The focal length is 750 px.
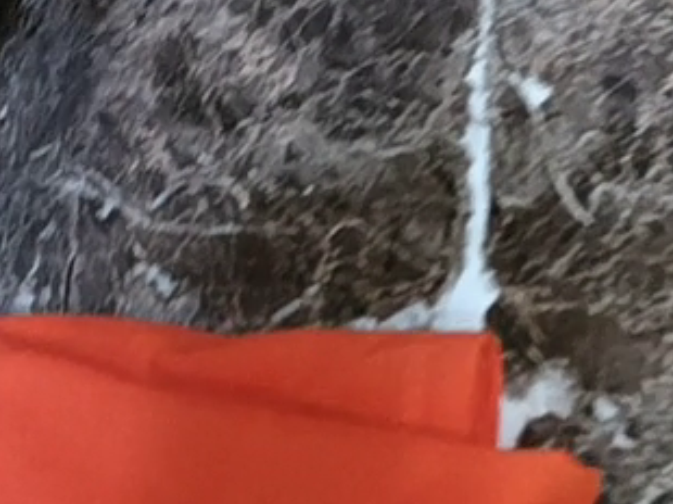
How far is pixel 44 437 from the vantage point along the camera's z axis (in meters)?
0.16

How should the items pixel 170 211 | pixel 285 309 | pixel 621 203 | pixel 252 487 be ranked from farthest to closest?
pixel 170 211 → pixel 285 309 → pixel 621 203 → pixel 252 487

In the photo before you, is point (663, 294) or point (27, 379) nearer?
point (663, 294)

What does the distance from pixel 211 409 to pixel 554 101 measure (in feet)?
0.35

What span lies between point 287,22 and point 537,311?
0.11m

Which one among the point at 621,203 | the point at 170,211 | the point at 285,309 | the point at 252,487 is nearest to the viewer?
the point at 252,487

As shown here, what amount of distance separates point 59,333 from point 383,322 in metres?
0.08

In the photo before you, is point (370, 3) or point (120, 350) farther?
point (370, 3)

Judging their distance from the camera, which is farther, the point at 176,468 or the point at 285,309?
the point at 285,309

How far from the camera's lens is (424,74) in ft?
0.62

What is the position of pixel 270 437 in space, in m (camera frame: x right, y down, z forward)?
(-0.013, 0.036, 0.142)

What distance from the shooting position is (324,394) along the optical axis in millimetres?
148

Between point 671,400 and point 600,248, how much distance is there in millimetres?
37

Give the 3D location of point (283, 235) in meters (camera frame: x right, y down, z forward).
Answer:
(-0.013, -0.004, 0.187)

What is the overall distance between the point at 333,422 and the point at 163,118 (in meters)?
0.12

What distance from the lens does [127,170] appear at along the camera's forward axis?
21.3 cm

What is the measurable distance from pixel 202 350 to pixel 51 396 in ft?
0.13

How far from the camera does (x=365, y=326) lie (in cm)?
17.1

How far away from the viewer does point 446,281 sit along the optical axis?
16.8cm

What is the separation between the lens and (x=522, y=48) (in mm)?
181

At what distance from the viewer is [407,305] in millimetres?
169

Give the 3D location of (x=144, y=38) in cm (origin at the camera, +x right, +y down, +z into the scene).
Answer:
(-6.3, -6.9, 23.0)

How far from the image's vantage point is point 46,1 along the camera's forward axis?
25.9 centimetres
